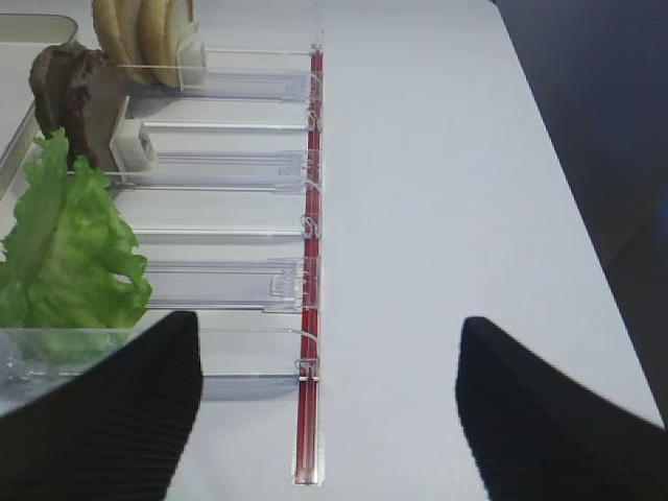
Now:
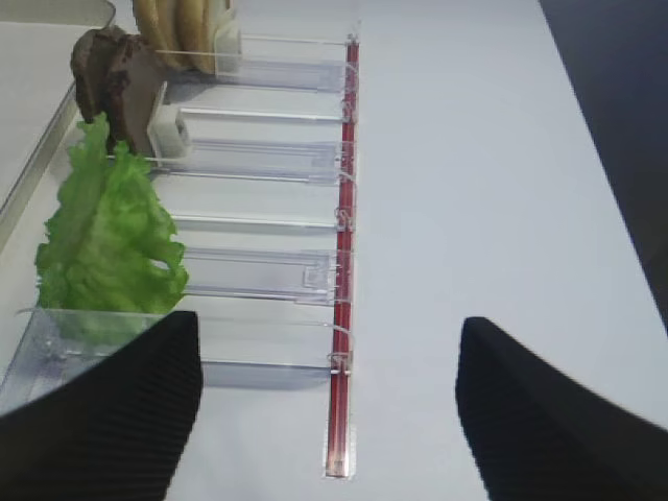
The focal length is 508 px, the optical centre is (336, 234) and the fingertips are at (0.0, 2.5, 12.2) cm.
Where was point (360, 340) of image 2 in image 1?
[328, 346]
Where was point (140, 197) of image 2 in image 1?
[100, 211]
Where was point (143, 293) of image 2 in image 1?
[106, 309]
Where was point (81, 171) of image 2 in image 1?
[39, 187]
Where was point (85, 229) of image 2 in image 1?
[45, 246]
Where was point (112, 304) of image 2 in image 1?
[74, 321]
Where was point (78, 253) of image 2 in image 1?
[39, 271]
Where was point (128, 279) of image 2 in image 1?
[91, 295]
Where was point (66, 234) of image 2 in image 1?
[25, 251]
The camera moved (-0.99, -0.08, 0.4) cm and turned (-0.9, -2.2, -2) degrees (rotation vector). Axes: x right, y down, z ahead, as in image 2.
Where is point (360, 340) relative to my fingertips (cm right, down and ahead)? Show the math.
Match in image 1: (328, 346)
Lens distortion: small
Corrected for the turn = (328, 346) rotated by (0.9, 2.2, 2) degrees = (344, 338)
Shift in x = 344 − 360 = -16 px
Pixels from centre = 344 − 336 = 8 px
Depth = (focal length × move right − pixels from centre × move ahead) ÷ shift = (508 × (-0.99) − 8 × 0.4) ÷ (-16) = (-502.92 − 3.2) ÷ (-16) = -506.12 ÷ (-16) = 31.6 cm
Right of the camera = (x − centre x) × depth ÷ focal length = (360 − 336) × 31.6 ÷ 508 = 1.5 cm
Down from the camera = (y − centre y) × depth ÷ focal length = (340 − 234) × 31.6 ÷ 508 = 6.6 cm
Offset = (right, down, depth) − fingertips = (1.5, 6.6, 31.6) − (0.0, 2.5, 12.2) = (1.5, 4.1, 19.4) cm
If I closed now, would that point be between the fingertips? no
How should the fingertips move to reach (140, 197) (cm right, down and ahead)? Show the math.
Match in image 1: (100, 211)
Lens distortion: small
Corrected for the turn = (100, 211) rotated by (0.9, 2.2, 2) degrees = (124, 196)
Shift in x = 124 − 140 = -16 px
Pixels from centre = 124 − 336 = -212 px
Depth = (focal length × move right − pixels from centre × move ahead) ÷ shift = (508 × (-0.99) − (-212) × 0.4) ÷ (-16) = (-502.92 − (-84.8)) ÷ (-16) = -418.12 ÷ (-16) = 26.1 cm
Right of the camera = (x − centre x) × depth ÷ focal length = (140 − 336) × 26.1 ÷ 508 = -10.1 cm
Down from the camera = (y − centre y) × depth ÷ focal length = (197 − 234) × 26.1 ÷ 508 = -1.9 cm
Offset = (right, down, depth) − fingertips = (-10.1, -1.9, 26.1) − (0.0, 2.5, 12.2) = (-10.1, -4.4, 13.9) cm
If I closed now, would that point be between the fingertips? no
